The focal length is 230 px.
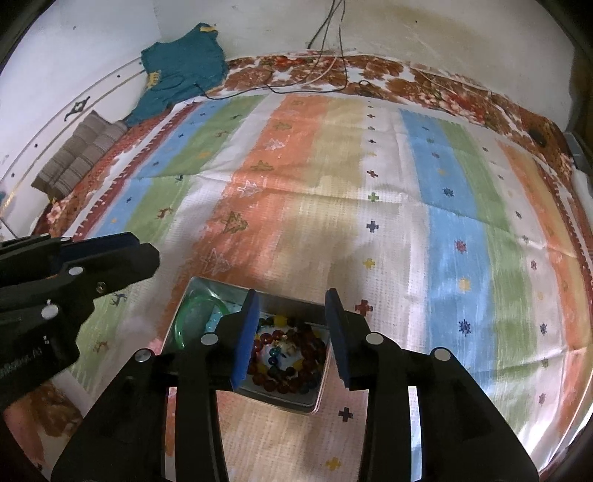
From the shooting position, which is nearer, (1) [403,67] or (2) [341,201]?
(2) [341,201]

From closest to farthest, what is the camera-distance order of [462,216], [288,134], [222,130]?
[462,216] < [288,134] < [222,130]

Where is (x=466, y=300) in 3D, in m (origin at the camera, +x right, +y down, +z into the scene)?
(0.219, 0.074, 0.227)

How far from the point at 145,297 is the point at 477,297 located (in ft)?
1.453

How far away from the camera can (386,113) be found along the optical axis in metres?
0.487

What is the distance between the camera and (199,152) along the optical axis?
1.409ft

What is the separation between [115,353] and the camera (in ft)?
0.665

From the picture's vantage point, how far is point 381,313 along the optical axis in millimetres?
227

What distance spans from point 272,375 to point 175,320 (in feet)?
0.361

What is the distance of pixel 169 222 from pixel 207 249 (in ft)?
0.325

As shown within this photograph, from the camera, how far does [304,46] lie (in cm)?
70.1

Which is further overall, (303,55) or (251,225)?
(303,55)

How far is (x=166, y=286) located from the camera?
0.258 meters

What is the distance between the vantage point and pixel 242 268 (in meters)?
0.280

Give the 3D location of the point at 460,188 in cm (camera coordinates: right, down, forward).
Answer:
(30.3, -10.0, 33.2)

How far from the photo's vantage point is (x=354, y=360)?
74mm

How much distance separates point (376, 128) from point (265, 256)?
0.382 metres
